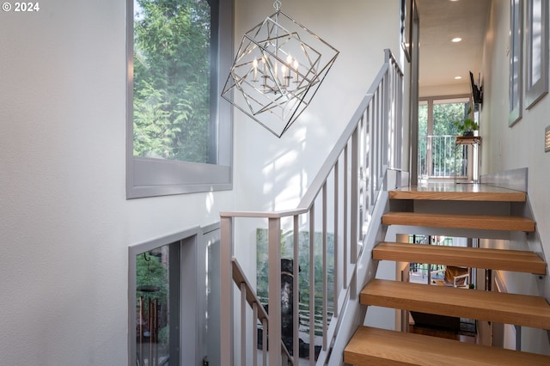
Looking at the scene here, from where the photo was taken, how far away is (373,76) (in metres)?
3.30

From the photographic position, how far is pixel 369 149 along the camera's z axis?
2.07 metres

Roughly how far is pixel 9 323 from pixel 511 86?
350cm

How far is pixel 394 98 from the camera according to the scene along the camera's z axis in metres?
2.97

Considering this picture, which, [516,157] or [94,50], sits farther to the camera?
[516,157]

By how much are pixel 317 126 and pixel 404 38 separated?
121 cm

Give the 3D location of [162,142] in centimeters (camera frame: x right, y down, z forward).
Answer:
(-79, -29, 268)

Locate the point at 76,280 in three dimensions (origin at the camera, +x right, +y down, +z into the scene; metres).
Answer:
(-0.95, 0.47, 1.82)

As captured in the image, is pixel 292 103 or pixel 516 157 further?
pixel 292 103

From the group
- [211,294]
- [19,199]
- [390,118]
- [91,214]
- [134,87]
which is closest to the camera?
[19,199]

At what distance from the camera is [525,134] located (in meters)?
2.31

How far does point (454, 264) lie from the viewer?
1.96m

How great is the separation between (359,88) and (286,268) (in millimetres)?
1757

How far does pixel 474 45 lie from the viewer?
6.69 metres

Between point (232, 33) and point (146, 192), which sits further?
point (232, 33)

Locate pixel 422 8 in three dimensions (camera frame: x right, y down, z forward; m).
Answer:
(2.01, -2.38, 5.16)

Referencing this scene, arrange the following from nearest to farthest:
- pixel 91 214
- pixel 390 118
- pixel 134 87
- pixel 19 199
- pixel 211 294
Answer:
pixel 19 199 < pixel 91 214 < pixel 134 87 < pixel 390 118 < pixel 211 294

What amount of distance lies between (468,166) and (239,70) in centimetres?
715

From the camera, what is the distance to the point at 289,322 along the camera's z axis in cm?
350

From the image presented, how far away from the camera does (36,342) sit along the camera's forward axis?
62.8 inches

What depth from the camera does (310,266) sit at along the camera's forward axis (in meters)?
1.46

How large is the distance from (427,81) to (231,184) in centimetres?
692

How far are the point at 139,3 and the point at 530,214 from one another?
8.55 feet
